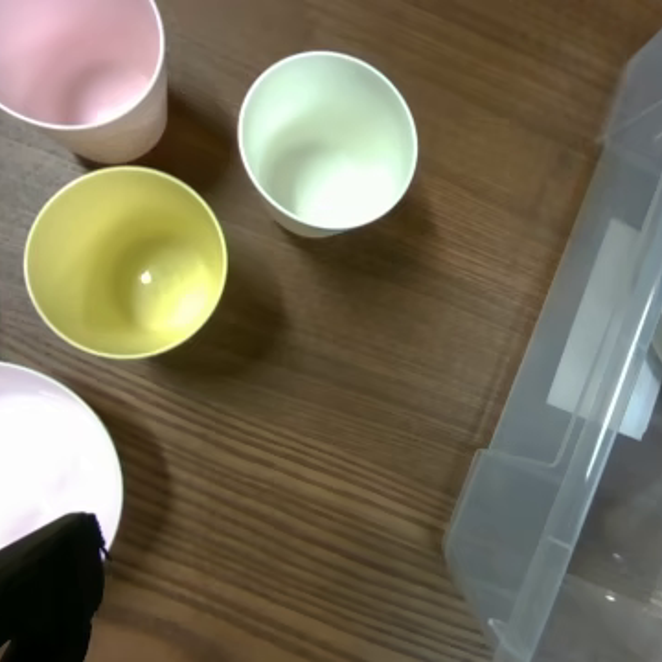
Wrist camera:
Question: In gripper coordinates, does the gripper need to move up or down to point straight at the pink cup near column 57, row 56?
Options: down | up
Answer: up

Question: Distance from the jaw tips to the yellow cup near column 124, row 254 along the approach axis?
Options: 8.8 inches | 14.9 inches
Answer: 8.8 inches

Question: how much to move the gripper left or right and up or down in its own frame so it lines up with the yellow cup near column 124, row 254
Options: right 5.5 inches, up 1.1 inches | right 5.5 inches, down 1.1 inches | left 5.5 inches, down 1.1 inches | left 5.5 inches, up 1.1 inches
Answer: left 5.5 inches, down 1.1 inches

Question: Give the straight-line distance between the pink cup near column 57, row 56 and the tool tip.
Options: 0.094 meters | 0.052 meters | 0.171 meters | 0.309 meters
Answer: 0.309 meters

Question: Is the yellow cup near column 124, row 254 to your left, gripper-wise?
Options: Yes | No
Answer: Yes

